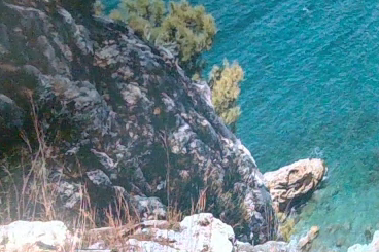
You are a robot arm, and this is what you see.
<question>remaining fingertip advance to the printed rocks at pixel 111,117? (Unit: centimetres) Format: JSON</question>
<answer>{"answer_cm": 2.7}</answer>
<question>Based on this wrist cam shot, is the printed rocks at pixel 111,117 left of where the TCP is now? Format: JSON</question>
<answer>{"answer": true}</answer>
